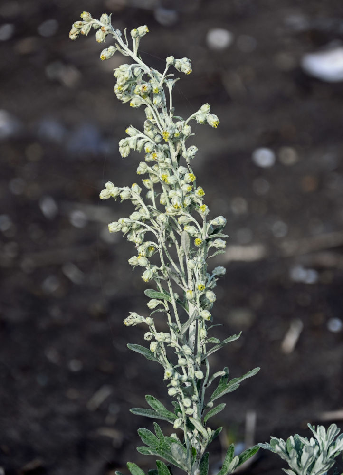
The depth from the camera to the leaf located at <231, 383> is 0.39 metres.
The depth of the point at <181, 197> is 0.36 metres.
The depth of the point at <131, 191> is 0.37 metres.
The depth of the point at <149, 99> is 0.37 metres.
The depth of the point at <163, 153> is 0.37 metres.
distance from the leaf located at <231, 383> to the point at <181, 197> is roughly 0.11 metres
